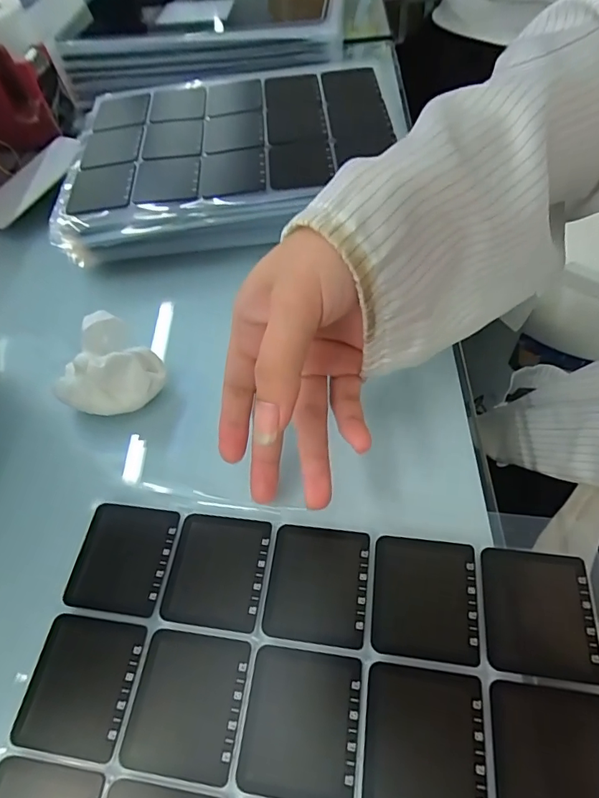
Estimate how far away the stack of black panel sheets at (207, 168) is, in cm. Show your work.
Edges: (59, 195), (407, 125)
Actual span ≈ 31.0 cm
Span in pixels = √((407 − 59)² + (195 − 125)²) = 355 px
Focal length ≈ 480 px
Depth = focal length × actual span / span in pixels = 480 × 31.0 / 355 = 41.9 cm
